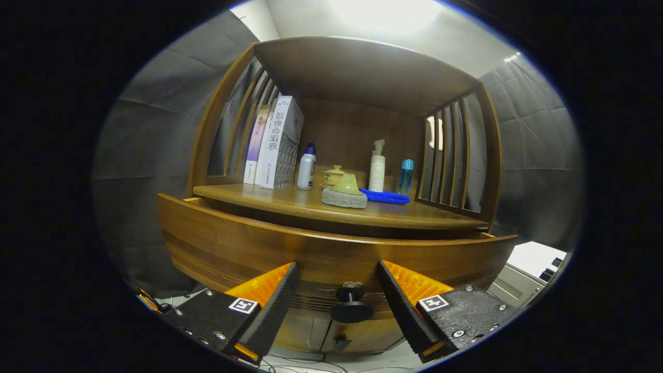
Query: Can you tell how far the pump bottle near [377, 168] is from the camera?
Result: Roughly 18.4 inches from the viewpoint.
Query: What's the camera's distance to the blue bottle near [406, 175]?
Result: The depth is 18.0 inches.
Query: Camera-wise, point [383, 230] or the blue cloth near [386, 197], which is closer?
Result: Point [383, 230] sits closer.
